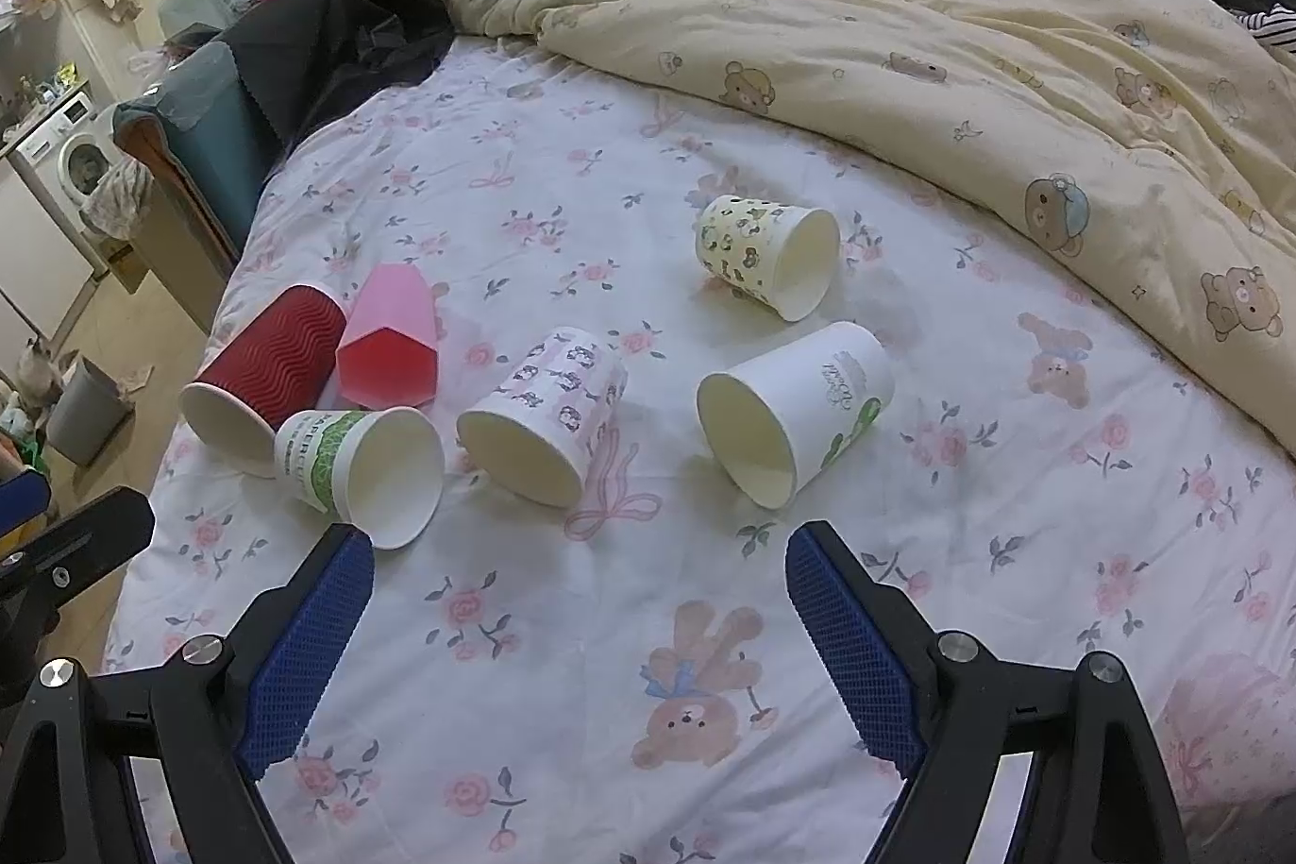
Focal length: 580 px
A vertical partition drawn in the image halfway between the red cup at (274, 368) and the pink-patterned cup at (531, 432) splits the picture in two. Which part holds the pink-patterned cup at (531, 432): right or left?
right
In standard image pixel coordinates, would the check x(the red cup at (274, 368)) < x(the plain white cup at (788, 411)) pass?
yes
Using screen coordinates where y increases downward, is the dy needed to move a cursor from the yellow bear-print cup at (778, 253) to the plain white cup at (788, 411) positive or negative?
positive
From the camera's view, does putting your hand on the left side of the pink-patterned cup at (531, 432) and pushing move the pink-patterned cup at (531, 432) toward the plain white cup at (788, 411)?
yes
